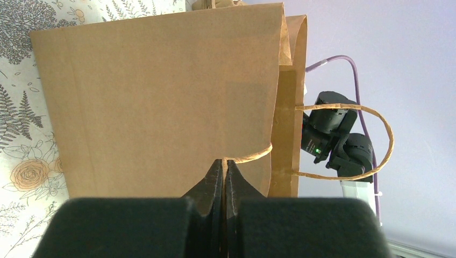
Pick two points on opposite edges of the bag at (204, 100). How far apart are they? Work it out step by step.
Physical span ≈ 31.7 cm
Opposite edges: (47, 102), (302, 99)
Apparent span = sqrt((302 - 47)^2 + (102 - 99)^2) = 255 px
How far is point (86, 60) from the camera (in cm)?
24.2
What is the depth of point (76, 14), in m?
0.322
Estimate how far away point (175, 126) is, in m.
0.207
